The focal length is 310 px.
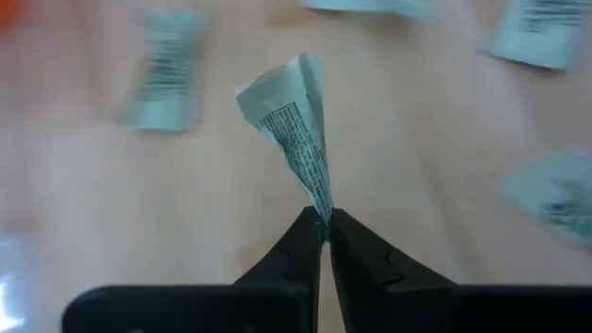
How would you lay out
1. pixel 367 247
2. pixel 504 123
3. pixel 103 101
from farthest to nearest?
pixel 103 101 → pixel 504 123 → pixel 367 247

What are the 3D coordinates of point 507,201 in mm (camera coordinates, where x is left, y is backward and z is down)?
(-85, -120, 14)

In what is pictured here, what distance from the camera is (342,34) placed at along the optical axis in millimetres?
143

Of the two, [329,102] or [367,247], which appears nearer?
[367,247]

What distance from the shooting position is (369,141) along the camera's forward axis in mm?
133

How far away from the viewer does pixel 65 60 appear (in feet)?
0.542

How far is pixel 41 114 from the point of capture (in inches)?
6.36

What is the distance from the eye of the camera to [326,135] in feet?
0.447

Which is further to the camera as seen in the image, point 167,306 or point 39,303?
point 39,303

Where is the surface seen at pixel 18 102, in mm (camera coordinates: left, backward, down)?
(151, -165, -35)

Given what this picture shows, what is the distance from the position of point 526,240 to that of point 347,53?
10.7 centimetres

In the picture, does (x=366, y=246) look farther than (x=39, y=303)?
No

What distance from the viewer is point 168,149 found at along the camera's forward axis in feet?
0.482

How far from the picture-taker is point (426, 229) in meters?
0.123

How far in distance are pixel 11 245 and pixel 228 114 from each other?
0.126 m

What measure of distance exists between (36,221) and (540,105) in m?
0.238

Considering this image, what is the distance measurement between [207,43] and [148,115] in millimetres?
46

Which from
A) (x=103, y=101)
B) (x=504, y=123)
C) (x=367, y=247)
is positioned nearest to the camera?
(x=367, y=247)

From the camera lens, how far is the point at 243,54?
15.0 cm

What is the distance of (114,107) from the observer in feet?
0.510

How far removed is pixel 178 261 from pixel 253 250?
0.035m

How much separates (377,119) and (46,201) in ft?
0.547

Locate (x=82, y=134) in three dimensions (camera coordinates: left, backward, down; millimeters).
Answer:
(110, -156, -16)
